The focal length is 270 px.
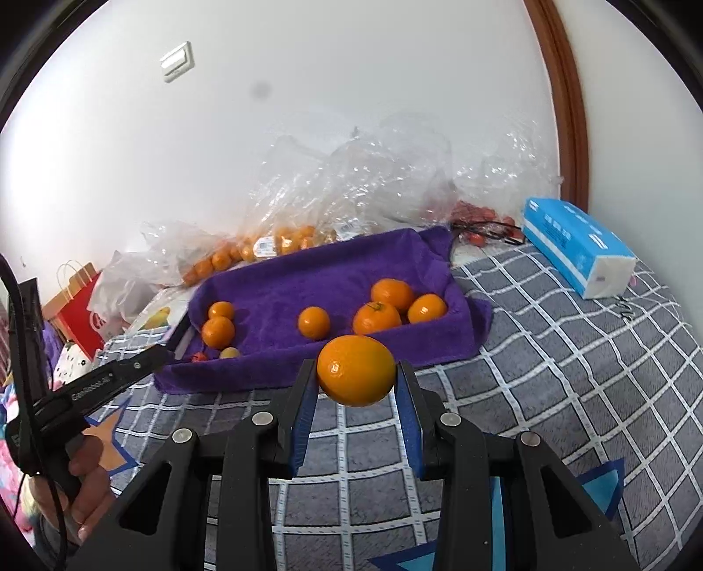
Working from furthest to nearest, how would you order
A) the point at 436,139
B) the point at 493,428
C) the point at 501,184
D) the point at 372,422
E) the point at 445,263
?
the point at 501,184 → the point at 436,139 → the point at 445,263 → the point at 372,422 → the point at 493,428

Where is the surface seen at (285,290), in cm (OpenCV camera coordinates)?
(-9.8, -1.2, 36.6)

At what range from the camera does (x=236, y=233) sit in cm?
52.7

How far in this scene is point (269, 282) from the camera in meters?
0.390

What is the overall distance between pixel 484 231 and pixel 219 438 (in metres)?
0.398

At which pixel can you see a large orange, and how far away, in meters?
(356, 370), 0.105 meters

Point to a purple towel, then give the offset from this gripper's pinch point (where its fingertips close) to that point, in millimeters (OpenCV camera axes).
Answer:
(317, 281), offset (-55, -61, 237)

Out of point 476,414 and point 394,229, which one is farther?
point 394,229

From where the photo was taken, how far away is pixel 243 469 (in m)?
0.054

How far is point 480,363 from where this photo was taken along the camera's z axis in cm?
20.2

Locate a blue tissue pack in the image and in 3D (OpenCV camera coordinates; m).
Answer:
[576, 246], at (0.232, -0.056, 0.213)

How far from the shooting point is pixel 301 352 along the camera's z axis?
21.5 cm

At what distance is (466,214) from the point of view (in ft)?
1.267

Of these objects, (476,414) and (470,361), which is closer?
(476,414)

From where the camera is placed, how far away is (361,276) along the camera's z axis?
0.349 meters

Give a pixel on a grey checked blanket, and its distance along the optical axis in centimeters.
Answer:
[549, 352], 17.9 centimeters

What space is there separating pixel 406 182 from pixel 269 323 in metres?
0.263

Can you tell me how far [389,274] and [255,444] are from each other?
0.961ft

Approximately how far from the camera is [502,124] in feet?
1.311

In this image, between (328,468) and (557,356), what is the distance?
196mm

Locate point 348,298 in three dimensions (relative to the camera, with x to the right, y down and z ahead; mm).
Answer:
(-10, -1, 316)
